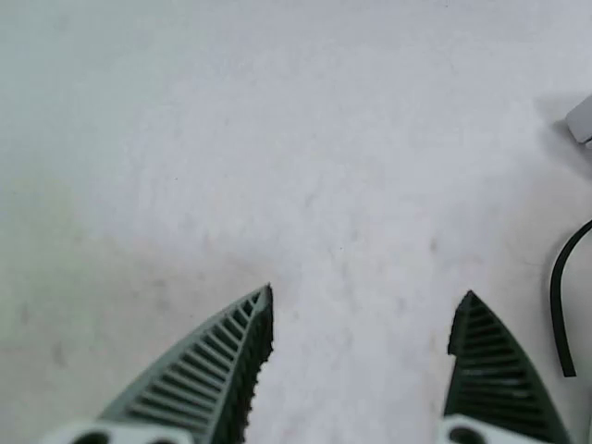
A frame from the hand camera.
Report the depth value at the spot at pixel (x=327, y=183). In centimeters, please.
approx. 22.9 cm
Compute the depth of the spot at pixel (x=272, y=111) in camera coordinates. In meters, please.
approx. 0.246 m
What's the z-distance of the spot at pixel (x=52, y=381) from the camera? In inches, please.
approx. 7.3 in
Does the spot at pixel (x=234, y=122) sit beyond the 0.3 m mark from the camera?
no
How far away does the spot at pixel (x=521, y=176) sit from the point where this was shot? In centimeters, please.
approx. 23.5 cm
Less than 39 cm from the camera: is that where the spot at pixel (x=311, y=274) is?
yes
